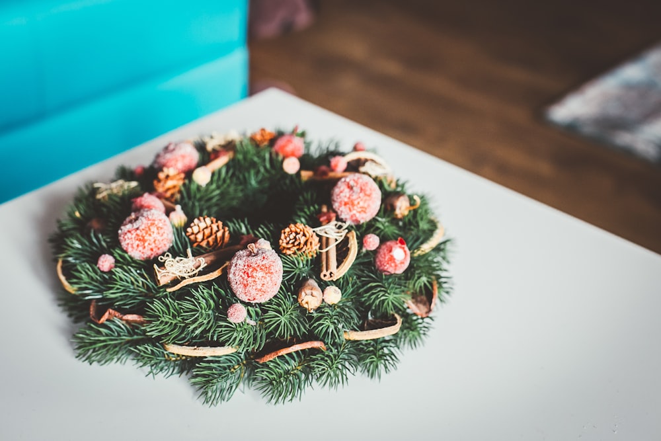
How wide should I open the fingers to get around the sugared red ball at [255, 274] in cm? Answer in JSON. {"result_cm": 4.7}
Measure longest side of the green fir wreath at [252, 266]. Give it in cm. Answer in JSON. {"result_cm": 34.8}
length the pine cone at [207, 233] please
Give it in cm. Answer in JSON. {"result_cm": 3.9}
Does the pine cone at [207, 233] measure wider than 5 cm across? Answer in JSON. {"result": false}
